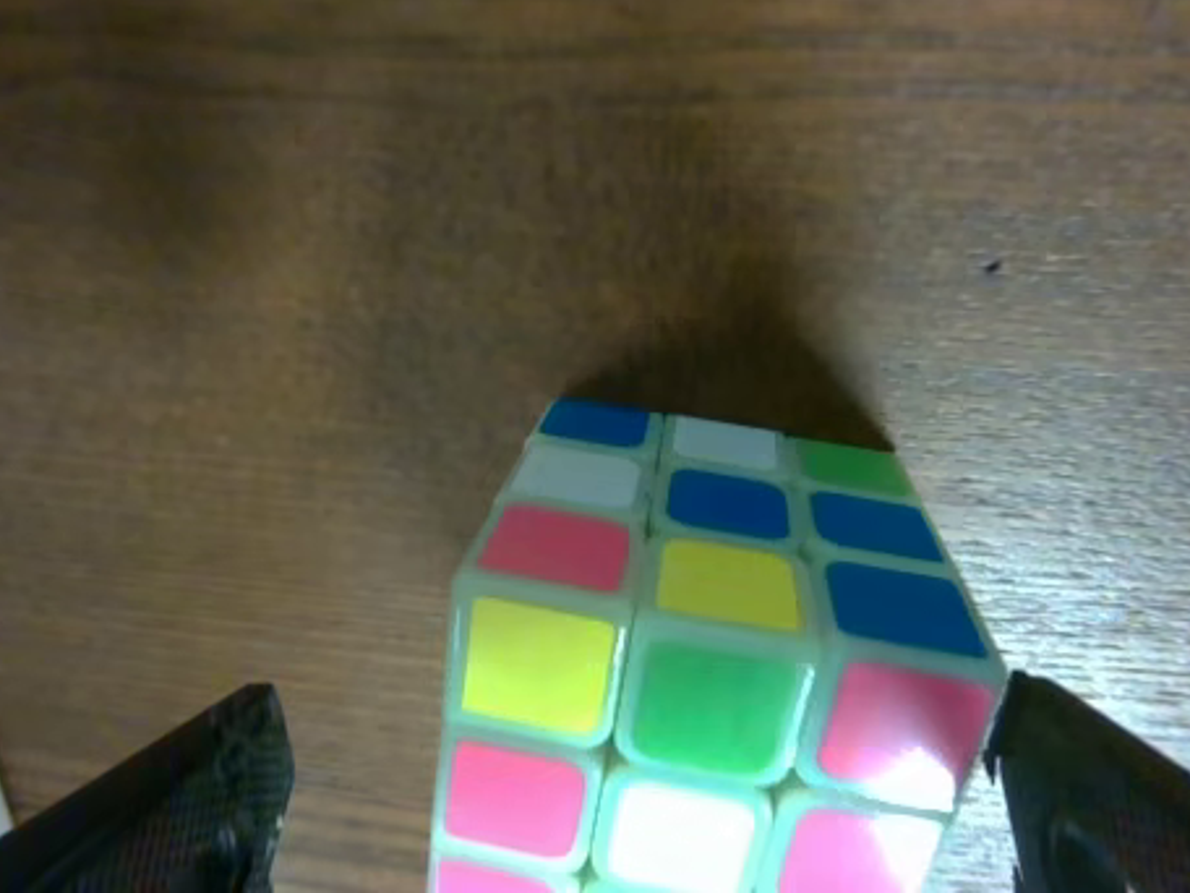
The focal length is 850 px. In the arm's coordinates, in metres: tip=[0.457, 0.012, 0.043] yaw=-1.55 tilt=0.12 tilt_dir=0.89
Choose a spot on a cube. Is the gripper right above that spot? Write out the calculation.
Cube: at (729, 672)
Spot straight below the gripper: (619, 730)
Offset right in the image: about 0.011 m
Offset up in the image: about 0.014 m
Image right, in the arm's axes = (cos(yaw), sin(yaw)) = (cos(-1.55), sin(-1.55)) = (0.021, -1.000)
Image up, in the arm's axes = (-sin(yaw), cos(yaw)) = (1.000, 0.021)
Move = offset right * image right + offset up * image up = 0.011 * (0.021, -1.000) + 0.014 * (1.000, 0.021) = (0.014, -0.011) m
Goal = tip + move = (0.457, 0.012) + (0.014, -0.011) = (0.471, 0.001) m
Distance to move = sqrt(0.014^2 + (-0.011)^2) = 0.018 m
Lined up (within 0.02 m)? 0.018 < 0.02, so yes
